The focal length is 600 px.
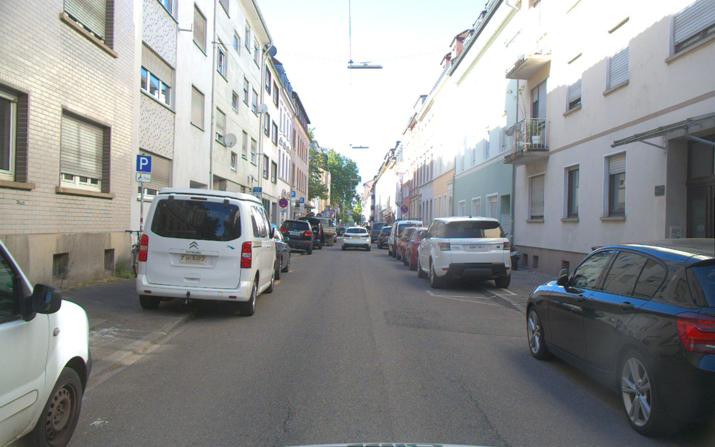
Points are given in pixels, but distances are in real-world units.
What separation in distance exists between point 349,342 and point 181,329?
2746 millimetres

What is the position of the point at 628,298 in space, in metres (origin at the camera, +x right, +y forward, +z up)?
(2.25, 5.10, -0.64)

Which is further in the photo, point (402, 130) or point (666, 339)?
point (402, 130)

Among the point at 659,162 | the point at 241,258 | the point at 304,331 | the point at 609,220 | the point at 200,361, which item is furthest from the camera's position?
the point at 609,220

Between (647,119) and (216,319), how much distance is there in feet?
31.4

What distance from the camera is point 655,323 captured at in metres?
4.58

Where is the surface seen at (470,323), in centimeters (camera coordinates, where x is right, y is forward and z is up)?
(170, 955, -157)

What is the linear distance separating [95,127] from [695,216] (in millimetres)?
12604

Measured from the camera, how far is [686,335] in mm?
4250

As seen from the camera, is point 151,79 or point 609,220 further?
point 151,79

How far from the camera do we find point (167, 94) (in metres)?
19.6

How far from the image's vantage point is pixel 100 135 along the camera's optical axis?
532 inches

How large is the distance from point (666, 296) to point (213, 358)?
470 centimetres

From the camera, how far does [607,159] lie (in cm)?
1480

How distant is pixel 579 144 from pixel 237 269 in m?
10.9

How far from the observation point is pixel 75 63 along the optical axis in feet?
39.0

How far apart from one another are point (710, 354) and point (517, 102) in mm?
19728

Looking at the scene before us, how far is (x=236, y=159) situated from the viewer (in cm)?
3053

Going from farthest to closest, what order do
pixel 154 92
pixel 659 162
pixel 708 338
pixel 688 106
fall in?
pixel 154 92
pixel 659 162
pixel 688 106
pixel 708 338

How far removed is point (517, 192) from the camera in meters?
22.5

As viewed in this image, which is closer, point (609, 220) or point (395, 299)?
point (395, 299)

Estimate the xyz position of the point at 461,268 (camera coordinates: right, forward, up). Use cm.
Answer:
(235, 1433, -111)

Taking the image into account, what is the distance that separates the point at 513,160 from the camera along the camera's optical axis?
20991 mm
